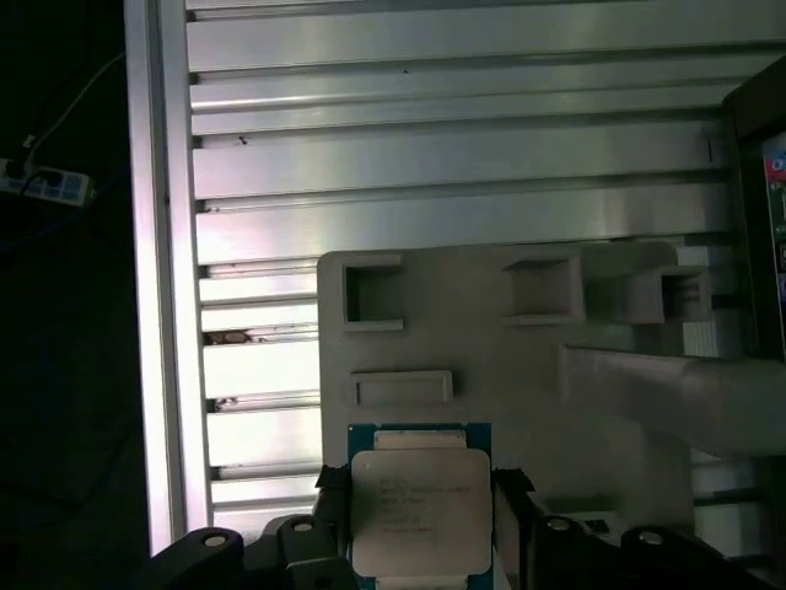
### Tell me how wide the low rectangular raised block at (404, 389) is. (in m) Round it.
0.02 m.

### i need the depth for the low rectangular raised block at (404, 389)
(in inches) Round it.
11 in.

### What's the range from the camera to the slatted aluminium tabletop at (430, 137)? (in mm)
298 mm.

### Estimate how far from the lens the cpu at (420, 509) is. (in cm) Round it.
14 cm.

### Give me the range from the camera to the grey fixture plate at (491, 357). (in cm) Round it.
29 cm.

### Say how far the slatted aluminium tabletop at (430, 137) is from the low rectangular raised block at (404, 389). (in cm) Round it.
15 cm.

